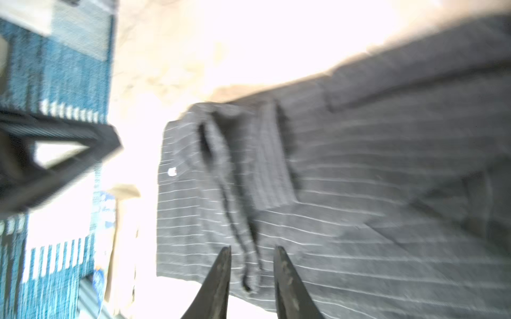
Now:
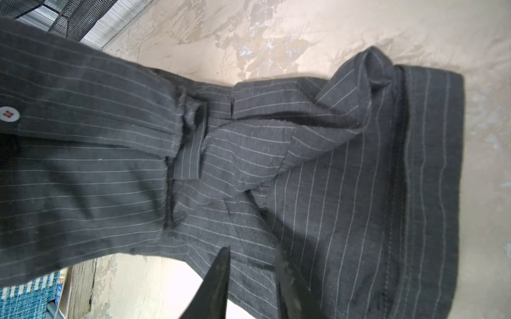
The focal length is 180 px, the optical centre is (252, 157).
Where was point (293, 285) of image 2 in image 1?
on the gripper
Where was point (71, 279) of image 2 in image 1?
[113, 273]
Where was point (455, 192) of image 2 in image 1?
out of view
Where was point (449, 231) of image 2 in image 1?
out of view
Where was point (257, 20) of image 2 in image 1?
out of view
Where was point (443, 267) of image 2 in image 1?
out of view
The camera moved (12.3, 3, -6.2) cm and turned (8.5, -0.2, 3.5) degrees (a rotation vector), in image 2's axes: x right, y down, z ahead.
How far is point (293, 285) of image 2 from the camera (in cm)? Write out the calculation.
Match in image 1: it moves with the camera, so can't triangulate
Depth by eye ≈ 6.8 cm
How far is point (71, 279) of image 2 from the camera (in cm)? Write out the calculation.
Match in image 1: (113, 273)
Lens distortion: small, but non-square pixels can throw off triangulation
Depth by eye ≈ 35.4 cm
